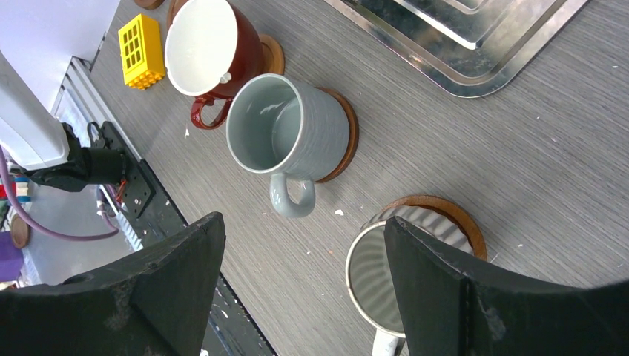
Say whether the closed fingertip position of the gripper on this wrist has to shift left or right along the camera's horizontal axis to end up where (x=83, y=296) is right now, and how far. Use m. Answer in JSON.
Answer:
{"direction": "left", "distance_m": 0.038}

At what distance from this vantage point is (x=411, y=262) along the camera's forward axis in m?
0.112

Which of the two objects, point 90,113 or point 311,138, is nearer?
point 311,138

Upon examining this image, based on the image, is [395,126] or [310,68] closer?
[395,126]

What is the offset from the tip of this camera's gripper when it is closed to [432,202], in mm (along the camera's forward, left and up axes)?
(148, -116, -1)

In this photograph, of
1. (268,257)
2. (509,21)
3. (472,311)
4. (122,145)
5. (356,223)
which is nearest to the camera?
(472,311)

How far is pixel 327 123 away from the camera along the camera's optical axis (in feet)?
0.978

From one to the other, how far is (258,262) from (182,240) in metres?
0.322

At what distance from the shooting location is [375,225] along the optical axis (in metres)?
0.248

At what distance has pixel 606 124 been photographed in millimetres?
242

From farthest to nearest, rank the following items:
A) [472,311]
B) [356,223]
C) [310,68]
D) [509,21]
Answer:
[310,68] > [356,223] > [509,21] > [472,311]

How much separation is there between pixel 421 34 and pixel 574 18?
118 mm

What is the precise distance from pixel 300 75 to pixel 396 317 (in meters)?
0.282

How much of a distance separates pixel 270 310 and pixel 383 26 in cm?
35.6

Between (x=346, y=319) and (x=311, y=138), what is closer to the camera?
(x=311, y=138)

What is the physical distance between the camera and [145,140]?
1.790ft

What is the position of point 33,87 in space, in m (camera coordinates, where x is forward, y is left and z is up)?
(0.680, 0.593, 0.203)

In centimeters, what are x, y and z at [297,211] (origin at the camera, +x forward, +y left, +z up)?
(30.5, 1.2, -2.8)

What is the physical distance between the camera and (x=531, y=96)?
10.49 inches

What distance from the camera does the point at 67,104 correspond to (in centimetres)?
69.1

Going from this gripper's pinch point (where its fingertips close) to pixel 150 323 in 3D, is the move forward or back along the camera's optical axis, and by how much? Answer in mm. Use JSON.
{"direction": "back", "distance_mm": 69}

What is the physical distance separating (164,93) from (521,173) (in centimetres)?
50.7

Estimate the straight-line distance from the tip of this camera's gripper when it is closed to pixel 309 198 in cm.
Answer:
18.3

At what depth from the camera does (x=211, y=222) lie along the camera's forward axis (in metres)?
0.131

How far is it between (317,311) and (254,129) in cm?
21.9

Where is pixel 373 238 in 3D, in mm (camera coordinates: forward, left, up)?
(264, -51, -46)

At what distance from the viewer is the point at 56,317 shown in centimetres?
5.1
